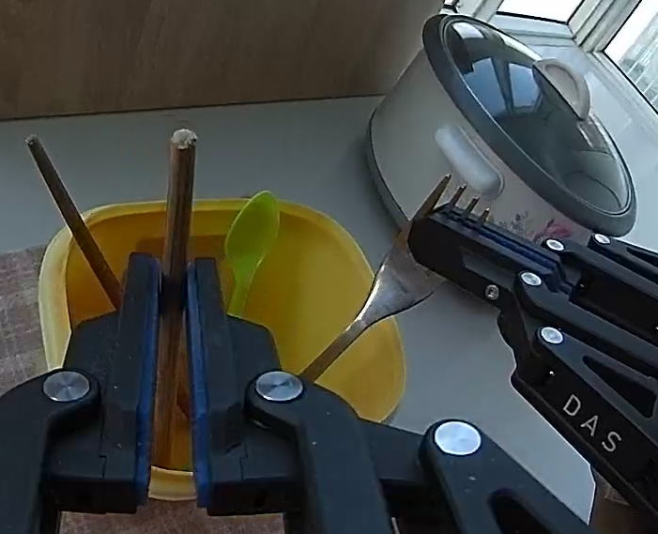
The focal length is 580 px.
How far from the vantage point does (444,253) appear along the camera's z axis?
7.78 inches

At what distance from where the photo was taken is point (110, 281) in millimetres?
210

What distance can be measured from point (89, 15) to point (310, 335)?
26.0 cm

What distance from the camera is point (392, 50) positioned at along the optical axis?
0.618 m

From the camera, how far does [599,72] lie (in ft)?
4.733

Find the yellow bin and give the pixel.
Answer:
[71,284]

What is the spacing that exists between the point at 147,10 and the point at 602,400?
1.250 ft

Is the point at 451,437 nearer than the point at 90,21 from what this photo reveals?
Yes

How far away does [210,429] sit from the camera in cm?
8.0

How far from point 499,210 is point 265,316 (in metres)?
0.227

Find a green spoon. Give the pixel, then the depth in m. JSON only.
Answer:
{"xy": [250, 238], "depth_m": 0.257}

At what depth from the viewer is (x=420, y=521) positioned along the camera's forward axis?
7.9cm

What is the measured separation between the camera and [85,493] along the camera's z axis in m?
0.070

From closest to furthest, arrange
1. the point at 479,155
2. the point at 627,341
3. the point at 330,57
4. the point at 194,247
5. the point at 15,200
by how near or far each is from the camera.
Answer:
the point at 627,341 → the point at 194,247 → the point at 15,200 → the point at 479,155 → the point at 330,57

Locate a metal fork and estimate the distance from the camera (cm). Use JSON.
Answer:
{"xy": [391, 284], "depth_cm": 21.0}

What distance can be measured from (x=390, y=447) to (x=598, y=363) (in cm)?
8.8

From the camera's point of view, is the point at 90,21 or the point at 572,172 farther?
the point at 572,172

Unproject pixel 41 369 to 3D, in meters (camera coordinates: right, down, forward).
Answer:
(-0.156, 0.064, 0.296)

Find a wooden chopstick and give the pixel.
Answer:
[178, 210]

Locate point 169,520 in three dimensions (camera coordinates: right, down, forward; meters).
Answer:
(-0.077, 0.145, 0.294)

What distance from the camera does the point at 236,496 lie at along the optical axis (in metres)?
0.077
